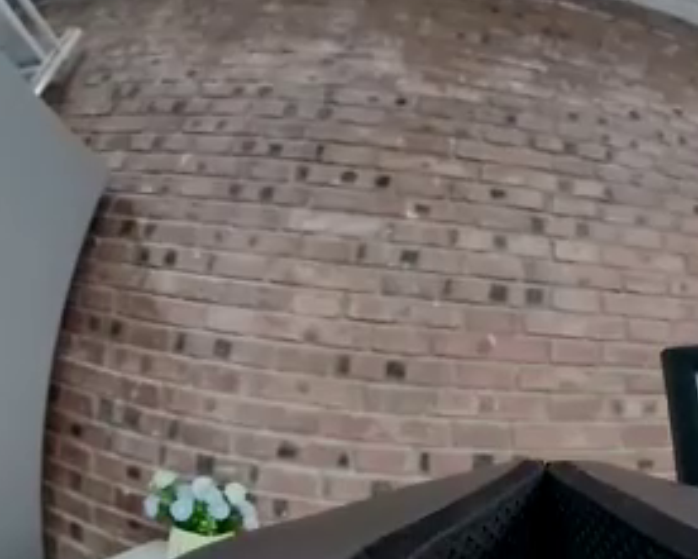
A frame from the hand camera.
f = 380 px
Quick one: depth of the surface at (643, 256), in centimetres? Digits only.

69.5

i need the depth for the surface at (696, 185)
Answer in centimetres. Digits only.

70.6

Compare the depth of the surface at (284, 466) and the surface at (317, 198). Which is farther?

surface at (317, 198)

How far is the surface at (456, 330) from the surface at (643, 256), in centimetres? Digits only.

48.0

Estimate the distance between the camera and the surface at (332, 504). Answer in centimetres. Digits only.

71.4

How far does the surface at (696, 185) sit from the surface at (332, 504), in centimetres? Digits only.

116.8

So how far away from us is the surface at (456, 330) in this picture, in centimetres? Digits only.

75.2

